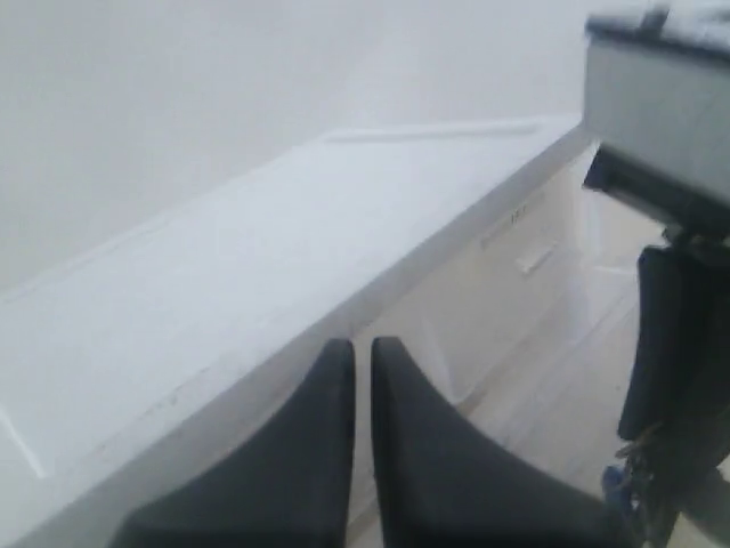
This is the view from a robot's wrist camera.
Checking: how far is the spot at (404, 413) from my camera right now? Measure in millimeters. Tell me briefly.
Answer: The camera sees the spot at (404, 413) at a depth of 84 mm.
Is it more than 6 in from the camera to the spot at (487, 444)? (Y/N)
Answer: N.
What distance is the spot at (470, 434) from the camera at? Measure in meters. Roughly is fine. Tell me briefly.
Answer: The range from the camera to the spot at (470, 434) is 0.08 m.
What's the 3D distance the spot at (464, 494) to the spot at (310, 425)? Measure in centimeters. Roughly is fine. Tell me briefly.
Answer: Measured in 3D, the distance from the spot at (464, 494) to the spot at (310, 425) is 3 cm.
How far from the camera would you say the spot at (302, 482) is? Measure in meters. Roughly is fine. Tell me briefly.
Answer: The camera sees the spot at (302, 482) at a depth of 0.06 m.
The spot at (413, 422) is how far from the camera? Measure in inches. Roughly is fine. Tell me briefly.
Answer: Seen from the camera, the spot at (413, 422) lies at a depth of 3 in.
